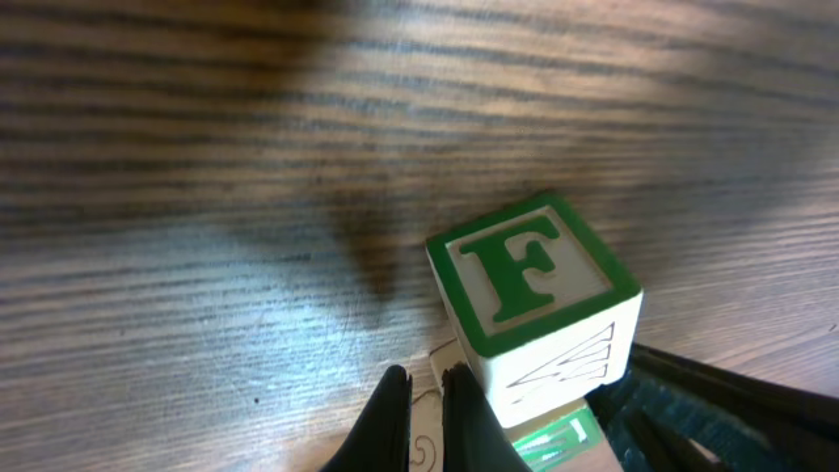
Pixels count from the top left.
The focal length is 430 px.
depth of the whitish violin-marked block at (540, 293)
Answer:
0.07 m
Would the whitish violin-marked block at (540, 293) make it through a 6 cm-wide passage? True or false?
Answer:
True
